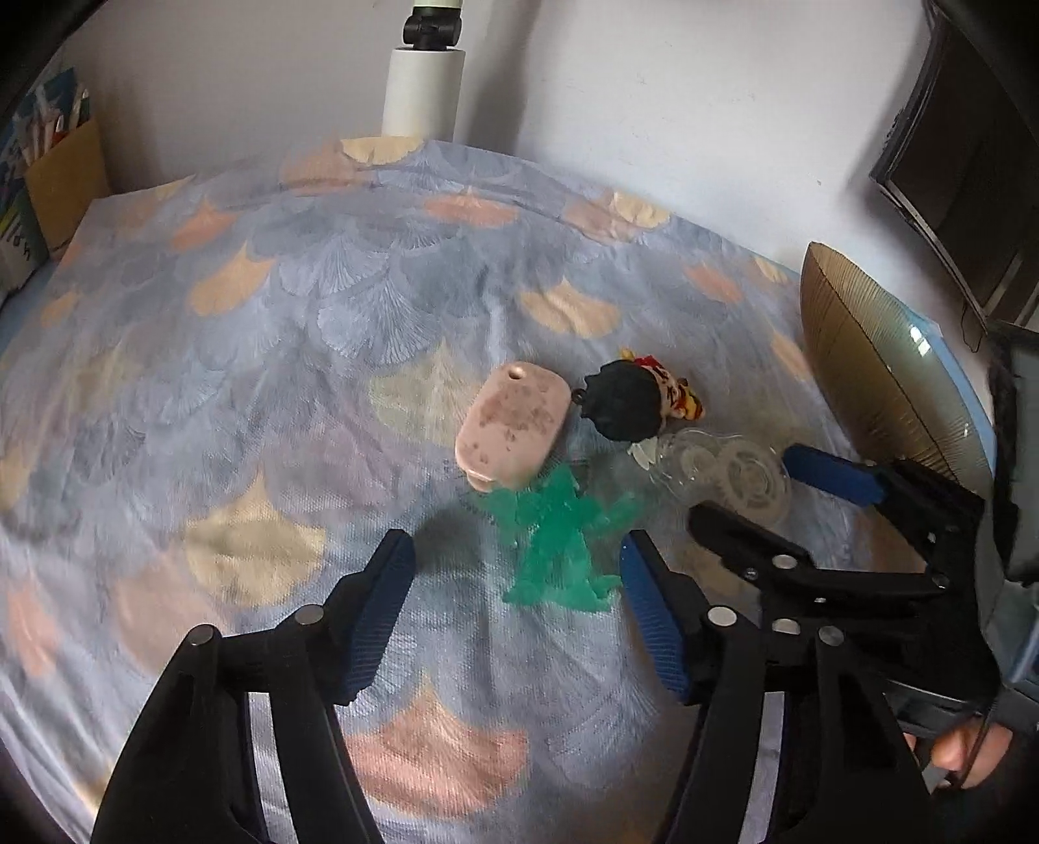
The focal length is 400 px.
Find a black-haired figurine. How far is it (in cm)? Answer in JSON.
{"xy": [633, 397], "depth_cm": 14.0}
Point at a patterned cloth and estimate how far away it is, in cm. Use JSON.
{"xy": [247, 371], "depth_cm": 13.7}
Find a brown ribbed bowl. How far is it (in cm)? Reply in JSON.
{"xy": [845, 329], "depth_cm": 15.4}
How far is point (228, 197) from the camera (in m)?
0.18
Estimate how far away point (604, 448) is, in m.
0.16
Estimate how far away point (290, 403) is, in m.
0.14
